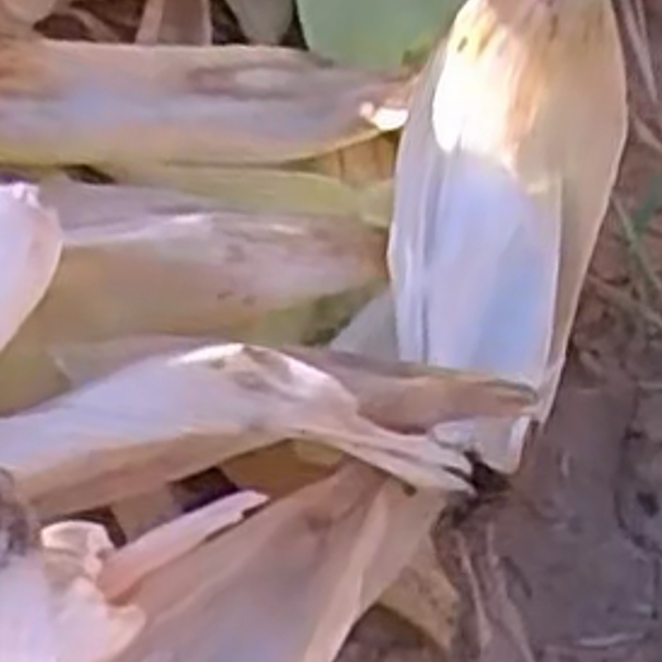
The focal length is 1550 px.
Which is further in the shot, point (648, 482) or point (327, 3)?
point (327, 3)

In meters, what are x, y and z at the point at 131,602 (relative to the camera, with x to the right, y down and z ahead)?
(-0.064, 0.087, 0.497)

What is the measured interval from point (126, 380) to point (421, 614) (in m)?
0.141

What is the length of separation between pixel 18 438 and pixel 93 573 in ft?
0.192

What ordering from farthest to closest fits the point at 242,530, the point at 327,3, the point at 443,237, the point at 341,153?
the point at 327,3 → the point at 341,153 → the point at 443,237 → the point at 242,530

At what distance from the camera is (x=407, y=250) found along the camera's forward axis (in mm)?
596

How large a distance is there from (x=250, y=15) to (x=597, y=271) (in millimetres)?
226

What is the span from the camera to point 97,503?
1.772ft

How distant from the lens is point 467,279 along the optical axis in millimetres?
598

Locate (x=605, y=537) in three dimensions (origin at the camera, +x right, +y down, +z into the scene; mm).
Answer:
(112, 84, 624)

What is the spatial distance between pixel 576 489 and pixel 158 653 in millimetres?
210

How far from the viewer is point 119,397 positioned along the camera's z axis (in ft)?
1.701

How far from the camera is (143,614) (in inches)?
19.51

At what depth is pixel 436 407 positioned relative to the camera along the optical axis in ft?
1.813

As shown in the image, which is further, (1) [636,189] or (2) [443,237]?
(1) [636,189]

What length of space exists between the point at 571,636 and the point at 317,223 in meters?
0.189

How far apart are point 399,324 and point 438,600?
10.7 centimetres

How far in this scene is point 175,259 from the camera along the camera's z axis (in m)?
0.576

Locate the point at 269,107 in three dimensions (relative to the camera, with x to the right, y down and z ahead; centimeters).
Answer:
(-2.7, -10.0, 70.7)

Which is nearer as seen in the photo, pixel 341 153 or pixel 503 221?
pixel 503 221

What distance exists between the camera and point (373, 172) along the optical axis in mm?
717

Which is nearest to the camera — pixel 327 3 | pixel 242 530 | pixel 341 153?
pixel 242 530

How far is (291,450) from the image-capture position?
56.8 centimetres
